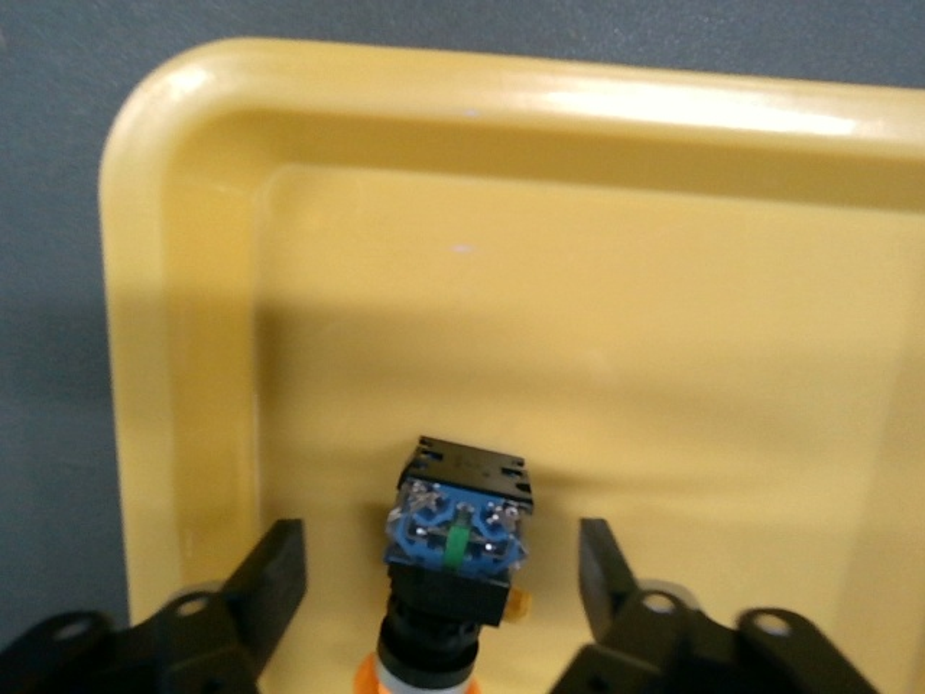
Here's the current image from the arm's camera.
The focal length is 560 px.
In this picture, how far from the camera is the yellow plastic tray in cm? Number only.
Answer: 15.9
